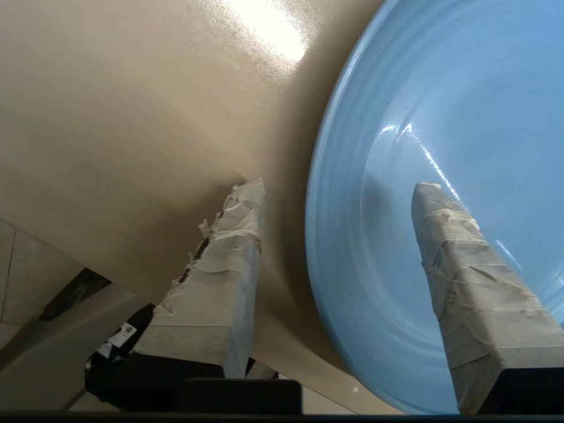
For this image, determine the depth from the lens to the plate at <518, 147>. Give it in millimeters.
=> 163 millimeters
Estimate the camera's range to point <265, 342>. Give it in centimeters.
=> 17 centimeters
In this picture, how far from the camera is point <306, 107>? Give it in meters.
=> 0.13 meters
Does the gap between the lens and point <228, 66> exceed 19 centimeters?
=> no
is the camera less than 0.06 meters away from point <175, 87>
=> no
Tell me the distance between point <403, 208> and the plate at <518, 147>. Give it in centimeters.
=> 6 centimeters
